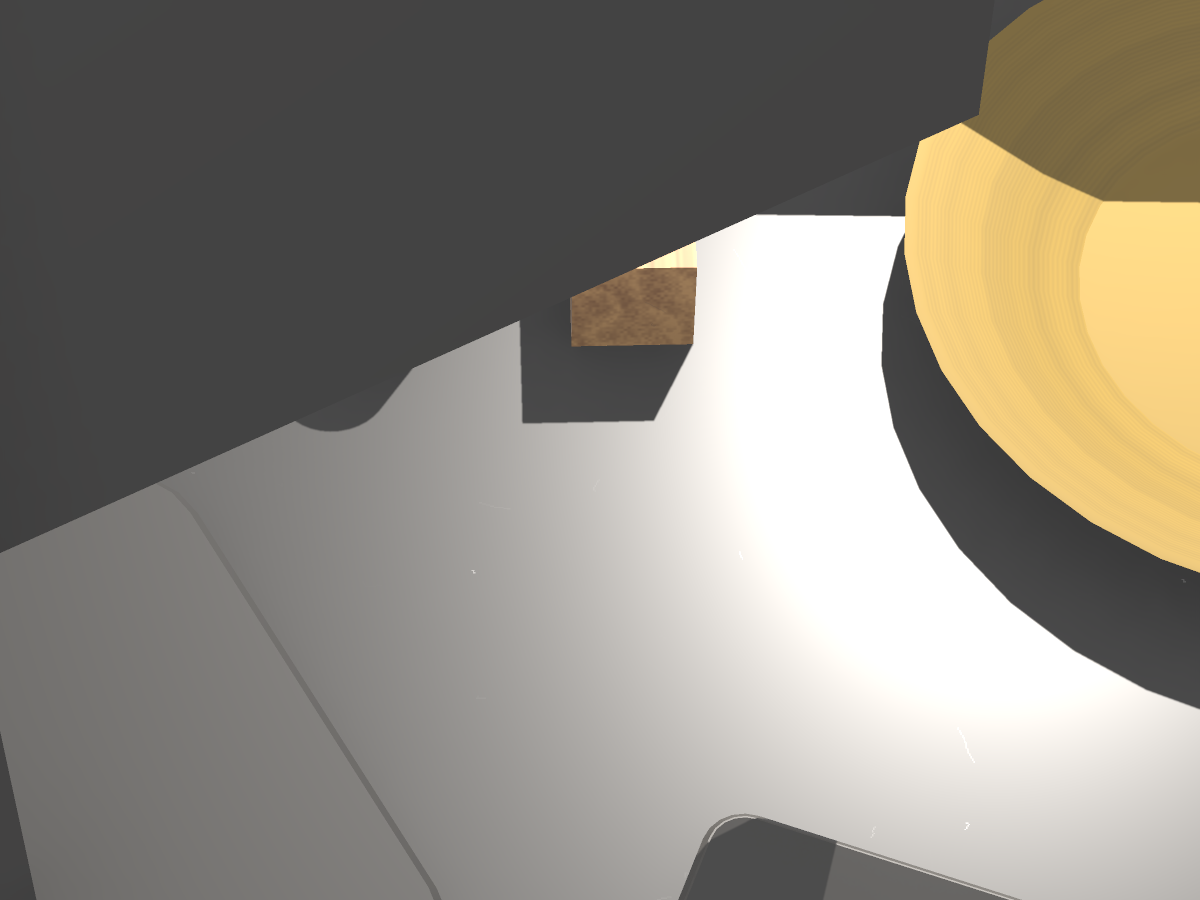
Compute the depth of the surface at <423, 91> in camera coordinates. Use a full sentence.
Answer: The range from the camera to the surface at <423, 91> is 0.73 m.
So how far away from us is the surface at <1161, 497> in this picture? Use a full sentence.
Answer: The surface at <1161, 497> has a depth from the camera of 0.91 m.
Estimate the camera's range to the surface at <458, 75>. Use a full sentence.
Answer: The range from the camera to the surface at <458, 75> is 0.74 m.
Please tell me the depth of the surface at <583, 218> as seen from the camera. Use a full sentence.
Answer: The depth of the surface at <583, 218> is 0.79 m.
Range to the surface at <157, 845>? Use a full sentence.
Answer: The camera depth at the surface at <157, 845> is 0.86 m.
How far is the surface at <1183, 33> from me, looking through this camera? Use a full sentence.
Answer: The surface at <1183, 33> has a depth from the camera of 1.00 m.
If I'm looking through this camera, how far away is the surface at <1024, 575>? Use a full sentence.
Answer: Measured from the camera, the surface at <1024, 575> is 0.92 m away.
